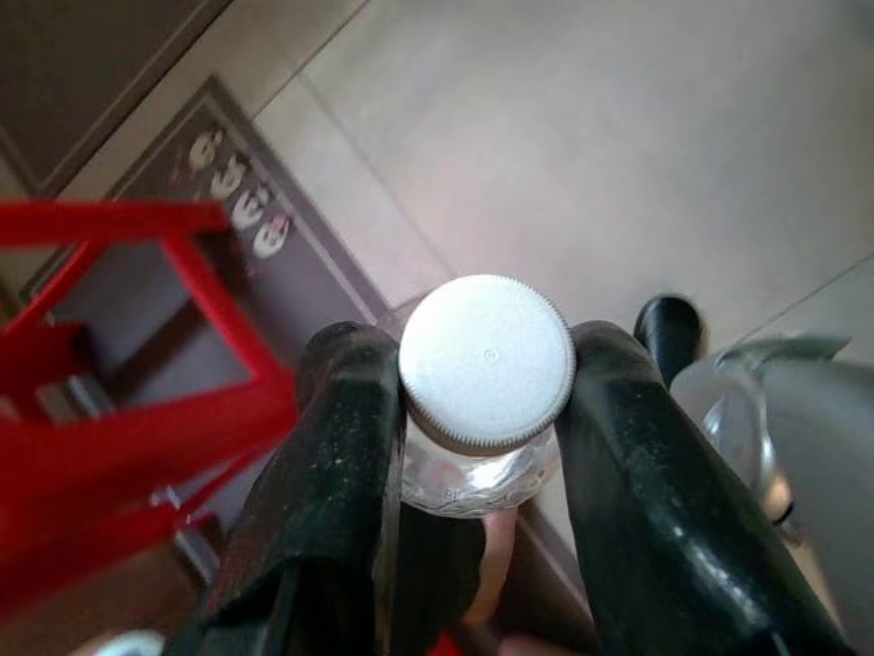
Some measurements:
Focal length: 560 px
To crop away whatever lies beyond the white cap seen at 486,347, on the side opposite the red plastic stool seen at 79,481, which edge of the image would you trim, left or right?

right

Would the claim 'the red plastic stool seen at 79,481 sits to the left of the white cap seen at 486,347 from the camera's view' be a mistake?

no

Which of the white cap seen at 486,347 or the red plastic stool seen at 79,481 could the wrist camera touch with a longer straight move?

the red plastic stool

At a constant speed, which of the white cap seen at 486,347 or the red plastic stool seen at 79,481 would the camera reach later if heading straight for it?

the red plastic stool

